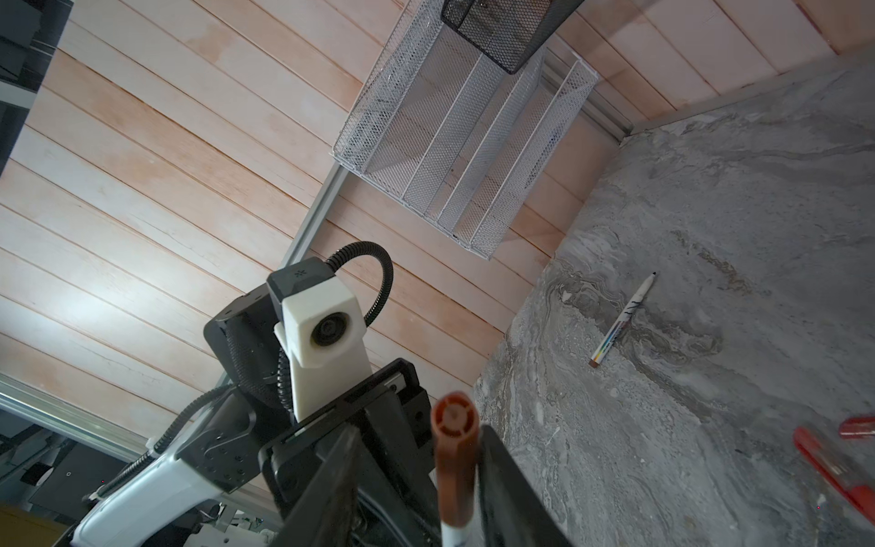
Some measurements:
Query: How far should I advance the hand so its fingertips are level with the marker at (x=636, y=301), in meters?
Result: About 0.252 m along the axis.
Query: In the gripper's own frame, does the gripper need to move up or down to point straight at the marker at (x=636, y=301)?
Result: Move the gripper down.
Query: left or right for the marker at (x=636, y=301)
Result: Hmm, right.
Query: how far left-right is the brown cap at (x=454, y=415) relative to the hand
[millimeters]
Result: About 11 mm right.
